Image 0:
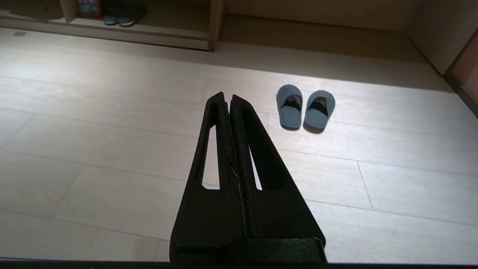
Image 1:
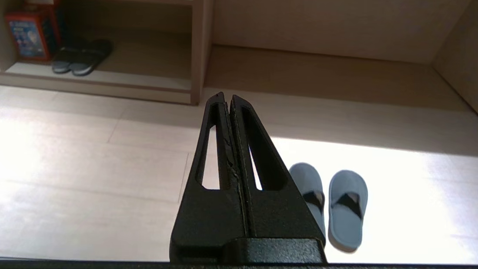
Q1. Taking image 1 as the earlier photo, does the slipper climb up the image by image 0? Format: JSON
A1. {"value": "yes"}

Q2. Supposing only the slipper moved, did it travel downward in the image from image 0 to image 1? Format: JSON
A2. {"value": "yes"}

